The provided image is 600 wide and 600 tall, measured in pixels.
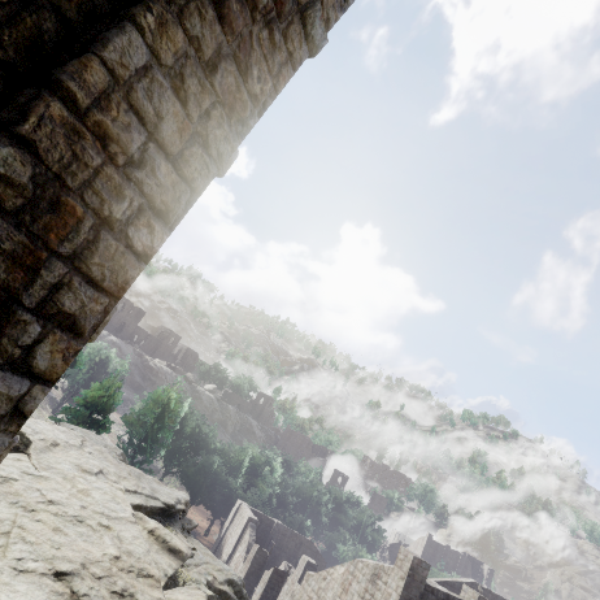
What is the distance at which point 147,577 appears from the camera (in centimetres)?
834

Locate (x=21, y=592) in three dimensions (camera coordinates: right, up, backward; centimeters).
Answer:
(-380, -396, -642)

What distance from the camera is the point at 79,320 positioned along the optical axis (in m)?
2.91

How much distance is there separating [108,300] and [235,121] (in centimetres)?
176

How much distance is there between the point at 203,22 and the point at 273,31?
2.76ft

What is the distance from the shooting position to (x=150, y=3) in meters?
2.49

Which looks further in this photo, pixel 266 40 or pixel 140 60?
pixel 266 40

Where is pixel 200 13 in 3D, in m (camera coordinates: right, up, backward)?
(-0.70, 2.02, -2.78)

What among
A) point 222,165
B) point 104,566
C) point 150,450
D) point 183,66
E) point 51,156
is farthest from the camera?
point 150,450

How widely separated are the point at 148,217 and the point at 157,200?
0.46 ft

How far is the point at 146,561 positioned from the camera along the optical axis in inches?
341

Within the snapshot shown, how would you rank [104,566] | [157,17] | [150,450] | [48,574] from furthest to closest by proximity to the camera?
[150,450], [104,566], [48,574], [157,17]

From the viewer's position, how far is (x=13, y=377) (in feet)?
8.80

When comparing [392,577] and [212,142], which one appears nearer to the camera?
[212,142]

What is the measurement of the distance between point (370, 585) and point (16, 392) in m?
29.1

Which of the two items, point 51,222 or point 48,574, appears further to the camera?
point 48,574

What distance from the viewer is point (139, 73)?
258 cm

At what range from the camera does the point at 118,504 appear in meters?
10.3

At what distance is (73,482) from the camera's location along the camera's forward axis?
1030cm

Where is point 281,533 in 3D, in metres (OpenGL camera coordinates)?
(-1.94, -26.30, -50.93)

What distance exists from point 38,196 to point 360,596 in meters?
30.5

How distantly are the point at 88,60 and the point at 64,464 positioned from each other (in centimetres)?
1125

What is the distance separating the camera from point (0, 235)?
2.31m
